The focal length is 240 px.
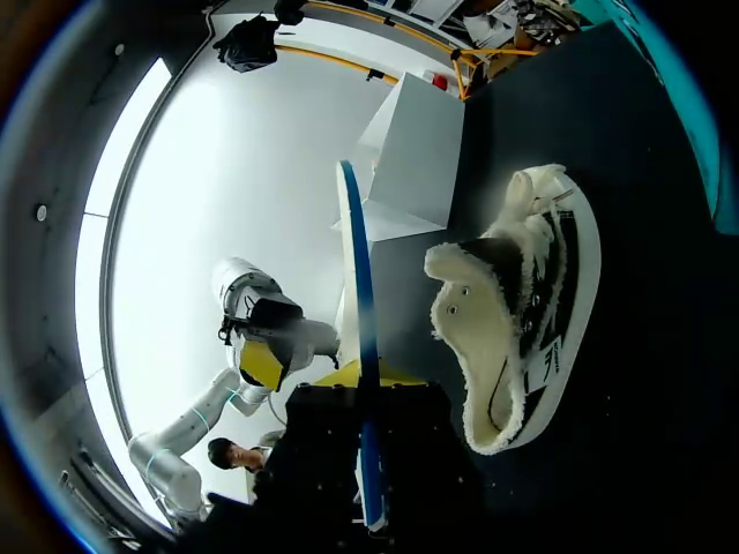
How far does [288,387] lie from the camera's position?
62.78 inches

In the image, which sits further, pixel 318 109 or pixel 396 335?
pixel 318 109

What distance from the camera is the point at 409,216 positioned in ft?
1.226

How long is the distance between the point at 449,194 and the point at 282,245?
1.289 meters

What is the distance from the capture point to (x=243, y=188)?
1.339 meters

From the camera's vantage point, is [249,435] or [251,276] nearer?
[251,276]

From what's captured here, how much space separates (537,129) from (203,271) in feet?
5.558

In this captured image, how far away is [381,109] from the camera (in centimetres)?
48.1

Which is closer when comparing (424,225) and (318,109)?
(424,225)

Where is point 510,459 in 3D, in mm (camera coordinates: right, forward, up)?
(136, 153, -179)

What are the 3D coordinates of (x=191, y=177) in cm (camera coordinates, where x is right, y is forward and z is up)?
(-120.1, 119.7, 65.6)

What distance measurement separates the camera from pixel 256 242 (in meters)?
1.412

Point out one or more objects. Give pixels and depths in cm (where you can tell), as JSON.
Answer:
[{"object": "insole", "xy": [359, 290]}, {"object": "shoe", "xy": [520, 313], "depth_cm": 11.8}]

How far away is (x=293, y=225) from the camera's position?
1.475 metres

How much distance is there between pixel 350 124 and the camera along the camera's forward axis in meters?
1.503

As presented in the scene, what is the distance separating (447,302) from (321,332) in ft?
0.521

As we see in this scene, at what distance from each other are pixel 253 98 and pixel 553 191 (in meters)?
1.915

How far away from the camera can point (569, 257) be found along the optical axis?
131mm
